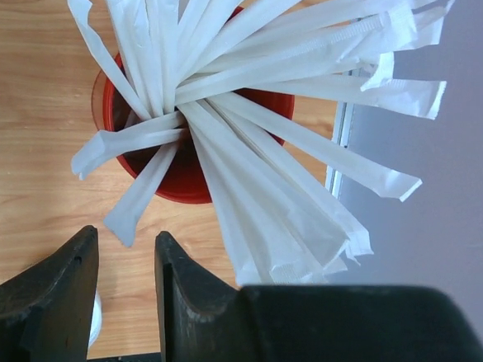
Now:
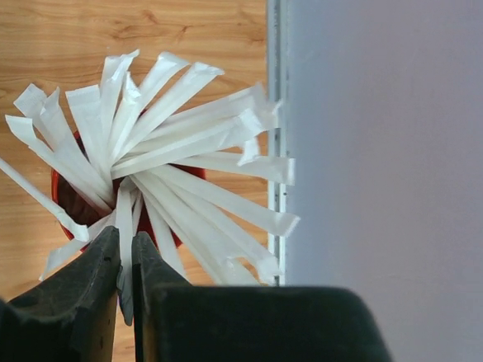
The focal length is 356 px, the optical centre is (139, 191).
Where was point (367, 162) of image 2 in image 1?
[470, 112]
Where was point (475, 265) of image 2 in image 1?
out of view
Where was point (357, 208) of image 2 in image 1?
[442, 166]
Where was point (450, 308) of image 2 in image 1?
out of view
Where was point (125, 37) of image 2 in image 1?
out of view
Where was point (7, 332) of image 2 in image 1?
on the gripper
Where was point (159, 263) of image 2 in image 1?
on the gripper
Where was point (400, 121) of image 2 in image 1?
out of view
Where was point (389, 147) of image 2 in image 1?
out of view
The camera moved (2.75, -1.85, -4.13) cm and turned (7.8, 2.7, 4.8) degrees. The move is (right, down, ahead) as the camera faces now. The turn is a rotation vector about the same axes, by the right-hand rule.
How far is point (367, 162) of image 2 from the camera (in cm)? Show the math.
Match in image 1: (470, 112)
Lens distortion: small
Without the rotation = (470, 112) rotated by (-7.8, -2.7, -4.8) degrees = (427, 139)
Shift in x = 427 - 367 = 60 px
Pixels from centre = 427 - 139 = 288 px
Depth = (focal length * move right - pixels from centre * move ahead) / shift = (356 * 2.75 - 288 * (-4.13)) / 60 = (979 - (-1189.44)) / 60 = 2168.44 / 60 = 36.1 cm
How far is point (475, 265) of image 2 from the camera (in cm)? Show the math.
Match in image 1: out of view, so can't triangulate
Estimated depth ~ 27.5 cm
